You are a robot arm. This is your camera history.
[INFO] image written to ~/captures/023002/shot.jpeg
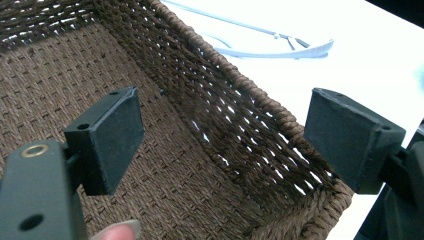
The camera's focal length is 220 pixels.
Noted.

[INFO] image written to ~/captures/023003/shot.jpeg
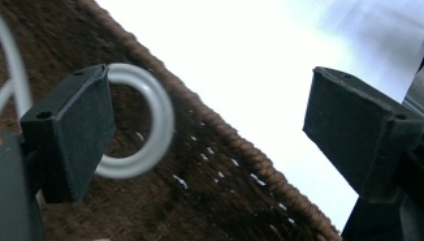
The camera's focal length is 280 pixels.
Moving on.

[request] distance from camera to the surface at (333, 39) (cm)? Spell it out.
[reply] forty centimetres
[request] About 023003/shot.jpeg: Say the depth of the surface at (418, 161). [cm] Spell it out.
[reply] eight centimetres
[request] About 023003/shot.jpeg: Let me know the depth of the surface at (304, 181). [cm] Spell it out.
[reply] twenty-eight centimetres
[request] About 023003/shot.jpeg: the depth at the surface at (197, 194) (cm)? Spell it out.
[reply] twenty-three centimetres
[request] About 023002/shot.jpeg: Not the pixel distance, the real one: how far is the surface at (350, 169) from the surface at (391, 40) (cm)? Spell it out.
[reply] fifty centimetres
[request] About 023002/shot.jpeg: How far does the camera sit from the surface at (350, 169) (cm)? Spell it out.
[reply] eight centimetres
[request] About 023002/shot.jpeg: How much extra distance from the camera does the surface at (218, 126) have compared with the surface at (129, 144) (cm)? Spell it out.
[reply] eleven centimetres
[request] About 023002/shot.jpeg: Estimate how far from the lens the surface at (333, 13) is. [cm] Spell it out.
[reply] forty-six centimetres
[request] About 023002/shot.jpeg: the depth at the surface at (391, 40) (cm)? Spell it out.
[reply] forty-three centimetres
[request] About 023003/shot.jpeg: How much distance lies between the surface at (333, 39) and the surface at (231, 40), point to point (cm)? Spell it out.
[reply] sixteen centimetres
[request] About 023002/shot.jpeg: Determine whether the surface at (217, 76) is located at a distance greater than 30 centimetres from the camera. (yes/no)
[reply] no
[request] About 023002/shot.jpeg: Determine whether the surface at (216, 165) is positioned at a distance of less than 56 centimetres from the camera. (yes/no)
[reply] yes
